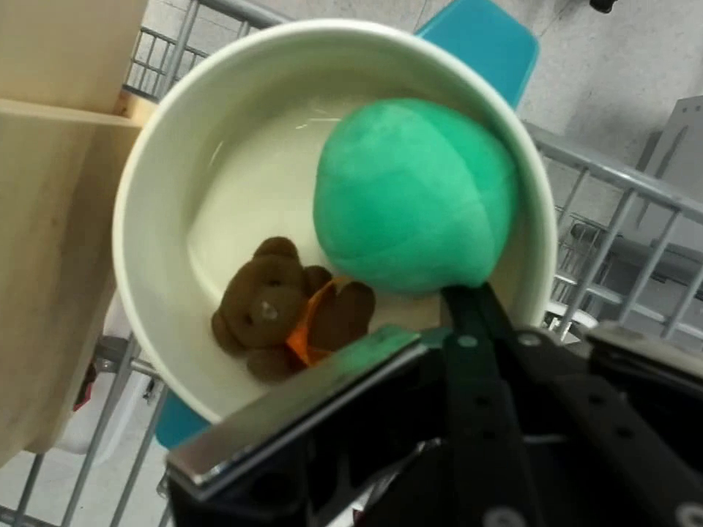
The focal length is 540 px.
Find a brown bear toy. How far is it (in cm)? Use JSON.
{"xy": [285, 301], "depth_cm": 17.4}
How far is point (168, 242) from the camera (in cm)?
17.1
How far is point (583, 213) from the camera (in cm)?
91.7
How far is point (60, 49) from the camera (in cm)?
14.8
